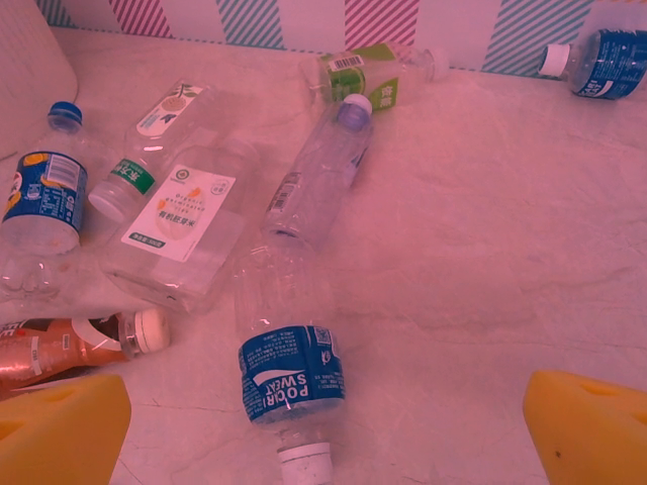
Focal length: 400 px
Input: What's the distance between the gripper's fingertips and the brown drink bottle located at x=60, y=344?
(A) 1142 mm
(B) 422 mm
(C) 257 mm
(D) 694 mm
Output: C
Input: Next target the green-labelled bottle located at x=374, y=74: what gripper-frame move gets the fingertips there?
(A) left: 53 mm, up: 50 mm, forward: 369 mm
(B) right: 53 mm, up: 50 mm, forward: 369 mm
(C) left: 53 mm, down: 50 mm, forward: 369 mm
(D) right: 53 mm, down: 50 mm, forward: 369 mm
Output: B
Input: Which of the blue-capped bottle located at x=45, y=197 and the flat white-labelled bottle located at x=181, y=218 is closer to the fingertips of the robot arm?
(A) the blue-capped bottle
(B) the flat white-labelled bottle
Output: B
